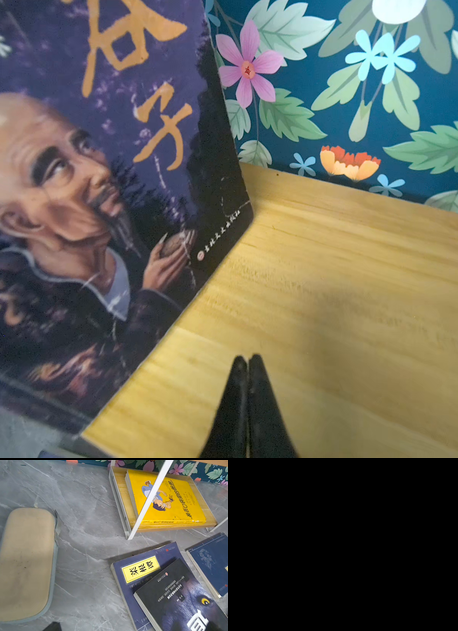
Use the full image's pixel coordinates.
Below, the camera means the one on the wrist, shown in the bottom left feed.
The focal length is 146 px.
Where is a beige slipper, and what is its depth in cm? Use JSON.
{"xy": [23, 564], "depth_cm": 21.5}
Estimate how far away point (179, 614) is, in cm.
27.6
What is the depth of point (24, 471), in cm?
34.6
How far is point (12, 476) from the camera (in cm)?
32.8
